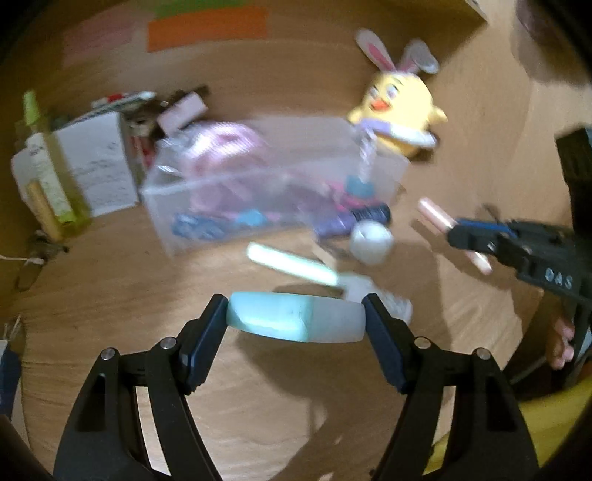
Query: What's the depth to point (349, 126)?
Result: about 0.299 meters
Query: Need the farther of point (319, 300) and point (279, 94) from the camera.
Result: point (279, 94)
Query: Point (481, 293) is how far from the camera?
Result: about 0.179 meters
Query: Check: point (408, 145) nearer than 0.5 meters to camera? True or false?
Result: true
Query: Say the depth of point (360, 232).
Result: about 0.202 meters
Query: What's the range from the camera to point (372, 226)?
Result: about 0.208 meters
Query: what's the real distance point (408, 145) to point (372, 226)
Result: about 0.239 meters
